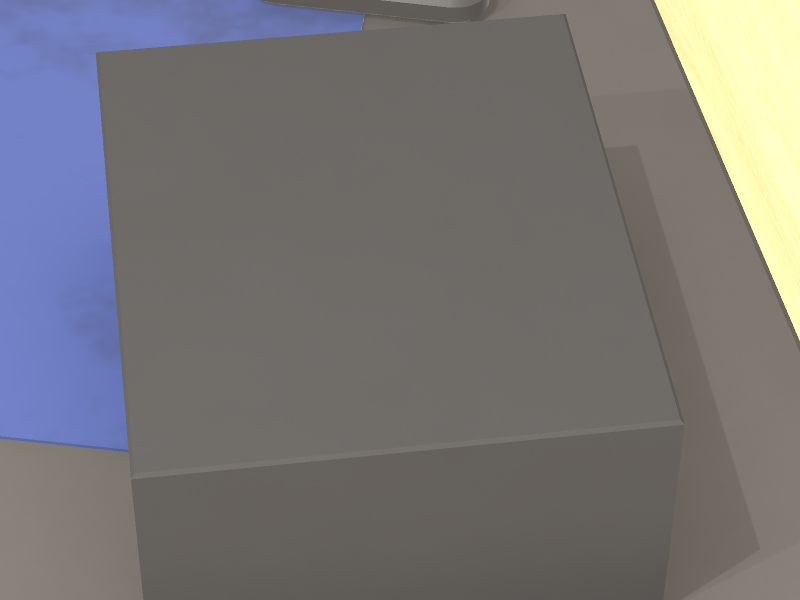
Compare the depth of the spot at pixel (x=170, y=52) and the spot at pixel (x=151, y=36); which is closer to the camera?
Answer:
the spot at pixel (x=170, y=52)
Camera-to-box at (x=383, y=322) range in cm?
Answer:
54.0 cm
Estimate the distance between the camera and the spot at pixel (x=394, y=504). Give it in cm.
Answer:
52.6 cm
how far the box at (x=383, y=322) from the spot at pixel (x=561, y=587)
Give it in cm.
Answer:
7.0 cm
what is distance of the spot at pixel (x=438, y=210) to the camera
Give it in cm.
Answer:
56.5 cm
What's the z-distance of the spot at pixel (x=405, y=302) from the camera in cm?
Answer:
54.4 cm
